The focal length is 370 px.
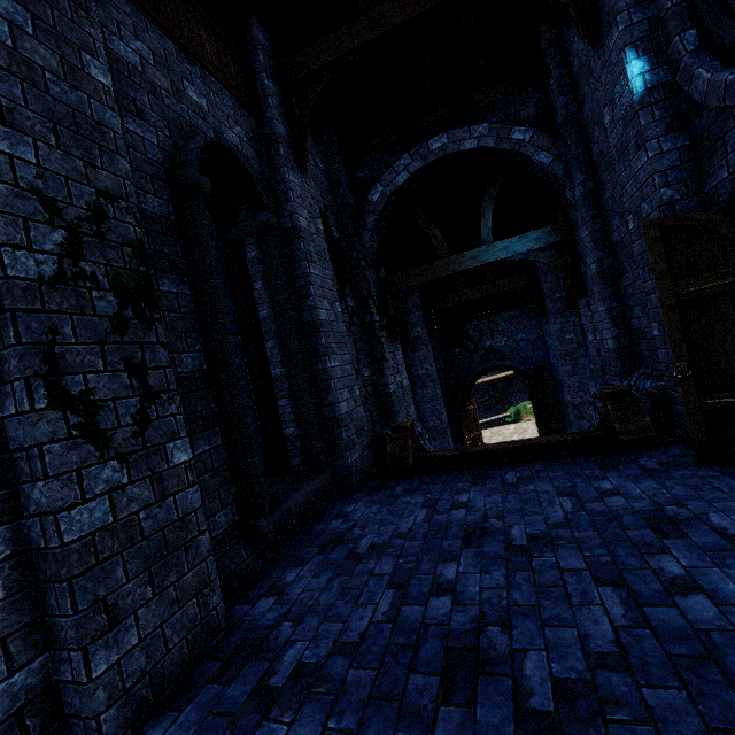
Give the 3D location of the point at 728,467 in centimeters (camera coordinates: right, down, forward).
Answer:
(362, 101, 368)

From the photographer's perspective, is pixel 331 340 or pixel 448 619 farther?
pixel 331 340

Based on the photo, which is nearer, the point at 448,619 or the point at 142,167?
the point at 448,619

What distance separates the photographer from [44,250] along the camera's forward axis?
7.20 ft

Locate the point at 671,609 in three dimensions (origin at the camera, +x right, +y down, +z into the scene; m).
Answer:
(1.76, 1.40, 2.13)

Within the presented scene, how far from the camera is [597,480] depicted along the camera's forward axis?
406 centimetres

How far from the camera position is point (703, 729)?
1.50 m

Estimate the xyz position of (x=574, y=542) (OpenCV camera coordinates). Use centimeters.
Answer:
(169, 143, 299)

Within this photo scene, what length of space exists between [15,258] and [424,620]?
3325mm

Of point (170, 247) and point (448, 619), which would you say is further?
point (170, 247)

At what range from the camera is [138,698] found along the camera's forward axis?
216 centimetres

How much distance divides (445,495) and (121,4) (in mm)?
6222

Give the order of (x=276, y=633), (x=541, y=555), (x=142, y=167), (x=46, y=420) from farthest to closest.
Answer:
(x=142, y=167), (x=541, y=555), (x=276, y=633), (x=46, y=420)

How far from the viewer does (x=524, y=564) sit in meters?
2.86

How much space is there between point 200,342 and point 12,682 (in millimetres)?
2539

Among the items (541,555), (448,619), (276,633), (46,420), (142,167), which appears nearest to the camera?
(46,420)

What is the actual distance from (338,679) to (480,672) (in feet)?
2.69

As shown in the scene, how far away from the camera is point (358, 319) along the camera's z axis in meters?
8.21

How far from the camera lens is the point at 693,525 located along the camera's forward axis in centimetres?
288

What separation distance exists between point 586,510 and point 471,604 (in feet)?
5.46

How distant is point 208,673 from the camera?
2436 millimetres

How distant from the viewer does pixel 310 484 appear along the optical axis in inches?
173

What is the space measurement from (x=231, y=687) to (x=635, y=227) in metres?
6.40
